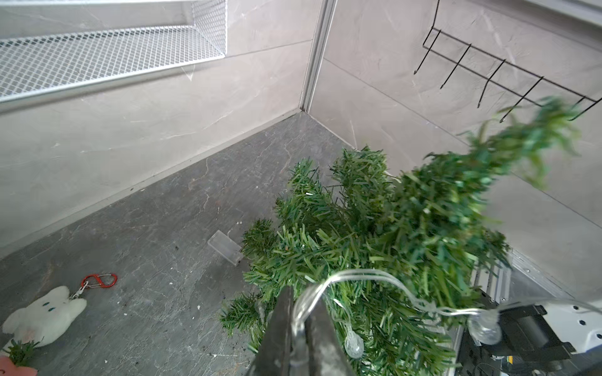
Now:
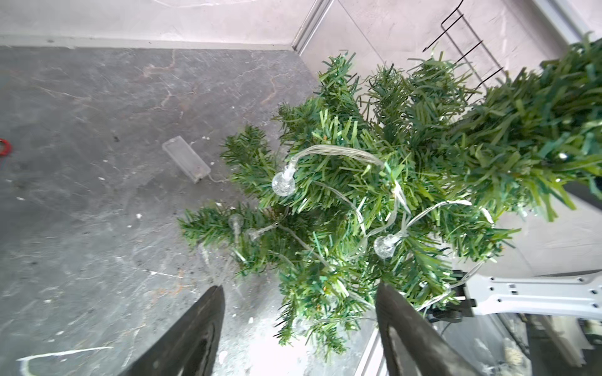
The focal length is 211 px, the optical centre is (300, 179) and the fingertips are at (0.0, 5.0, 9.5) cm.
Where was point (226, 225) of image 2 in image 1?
[253, 310]
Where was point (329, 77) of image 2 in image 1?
[295, 180]
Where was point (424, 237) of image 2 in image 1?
[402, 304]
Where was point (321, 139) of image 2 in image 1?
[284, 250]
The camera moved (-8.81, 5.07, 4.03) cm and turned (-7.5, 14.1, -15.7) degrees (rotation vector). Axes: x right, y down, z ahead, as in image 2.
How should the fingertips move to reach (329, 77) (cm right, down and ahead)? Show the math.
Same point in image 1: (295, 180)
Lens distortion: small
Corrected for the turn = (295, 180) rotated by (7.5, -14.1, 15.7) degrees = (246, 143)
Parallax in x = 246 − 329 = -83 px
Pixels from centre = 246 − 300 = -54 px
Depth = (focal length × move right − pixels from centre × move ahead) ÷ parallax = (211 × (-8.81) − (-54) × 4.03) ÷ (-83) = (-1858.91 − (-217.62)) ÷ (-83) = -1641.29 ÷ (-83) = 19.8 cm
Right of the camera ≈ 2.7 cm
Down from the camera ≈ -9.0 cm
Offset = (right, down, depth) − fingertips = (2.7, -9.0, 19.8) − (0.0, 5.0, 9.5) = (2.7, -14.0, 10.3) cm
Between the fingers? no
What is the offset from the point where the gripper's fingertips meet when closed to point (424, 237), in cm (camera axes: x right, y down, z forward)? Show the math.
Same point in image 1: (402, 304)
Lens distortion: small
Corrected for the turn = (402, 304) rotated by (7.5, -14.1, 15.7) degrees = (311, 276)
Parallax in x = 311 − 424 = -113 px
Pixels from centre = 311 − 300 = 11 px
Depth = (focal length × move right − pixels from centre × move ahead) ÷ parallax = (211 × (-8.81) − 11 × 4.03) ÷ (-113) = (-1858.91 − 44.33) ÷ (-113) = -1903.24 ÷ (-113) = 16.8 cm
Right of the camera ≈ 9.9 cm
Down from the camera ≈ 4.4 cm
Offset = (right, down, depth) − fingertips = (9.9, 4.4, 16.8) − (0.0, 5.0, 9.5) = (9.9, -0.6, 7.3) cm
Between the fingers? no
